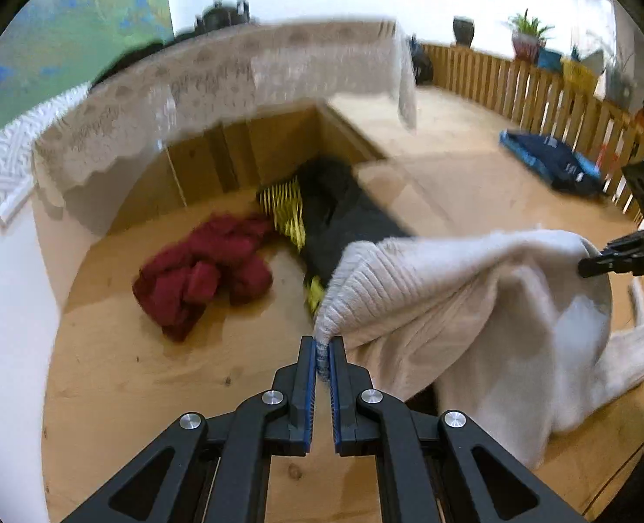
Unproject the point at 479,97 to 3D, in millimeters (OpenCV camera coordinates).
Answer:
(678, -729, 857)

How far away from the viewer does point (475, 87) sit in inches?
33.49

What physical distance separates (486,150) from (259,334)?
0.636 metres

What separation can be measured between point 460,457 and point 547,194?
57.7cm

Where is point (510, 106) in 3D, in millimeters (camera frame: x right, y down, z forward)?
(728, -618, 720)

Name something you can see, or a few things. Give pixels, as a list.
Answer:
- white sweater (458,292)

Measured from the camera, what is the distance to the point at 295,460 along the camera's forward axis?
155 millimetres

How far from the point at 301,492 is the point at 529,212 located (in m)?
0.492

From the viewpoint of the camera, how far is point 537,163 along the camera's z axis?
43.9 cm

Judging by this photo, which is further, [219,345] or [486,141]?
[486,141]

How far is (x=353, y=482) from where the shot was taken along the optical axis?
0.142 metres

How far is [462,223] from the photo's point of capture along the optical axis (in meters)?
0.335

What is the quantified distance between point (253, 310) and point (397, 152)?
17.08 inches

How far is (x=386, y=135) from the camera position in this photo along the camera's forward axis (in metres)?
0.574

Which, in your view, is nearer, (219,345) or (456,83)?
(219,345)

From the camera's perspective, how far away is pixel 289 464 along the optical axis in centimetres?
15.3

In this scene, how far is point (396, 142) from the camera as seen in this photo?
1.774 ft
